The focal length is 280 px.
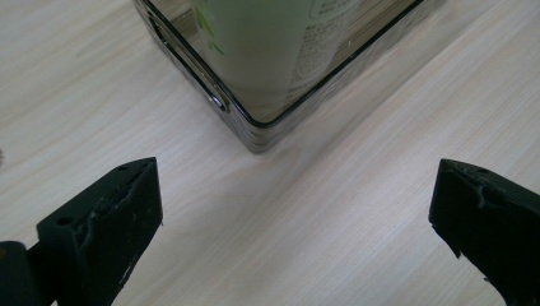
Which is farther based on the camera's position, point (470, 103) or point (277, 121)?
point (470, 103)

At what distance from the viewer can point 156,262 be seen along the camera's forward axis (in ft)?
0.660

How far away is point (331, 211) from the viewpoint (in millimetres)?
218

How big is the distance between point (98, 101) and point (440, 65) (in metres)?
0.307

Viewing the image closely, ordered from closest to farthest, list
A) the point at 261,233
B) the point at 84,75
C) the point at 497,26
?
the point at 261,233 → the point at 84,75 → the point at 497,26

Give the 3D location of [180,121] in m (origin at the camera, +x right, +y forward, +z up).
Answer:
(-0.073, 0.229, 0.025)

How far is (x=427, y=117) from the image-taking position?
0.243m

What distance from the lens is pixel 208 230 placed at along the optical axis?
8.23 inches

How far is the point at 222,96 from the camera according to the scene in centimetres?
16.8

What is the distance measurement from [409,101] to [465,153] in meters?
0.065

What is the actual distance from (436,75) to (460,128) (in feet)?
0.174

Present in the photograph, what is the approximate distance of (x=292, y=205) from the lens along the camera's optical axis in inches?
8.56

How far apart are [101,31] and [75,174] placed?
0.421 feet

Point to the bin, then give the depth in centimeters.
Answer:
(255, 130), 16.1 centimeters

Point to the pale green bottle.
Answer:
[255, 43]

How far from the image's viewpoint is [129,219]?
0.235 ft

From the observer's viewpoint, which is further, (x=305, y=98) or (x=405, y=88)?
(x=405, y=88)

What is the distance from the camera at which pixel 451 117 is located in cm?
24.5

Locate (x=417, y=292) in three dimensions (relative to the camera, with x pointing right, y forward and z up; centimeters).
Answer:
(11.2, 20.7, -10.6)
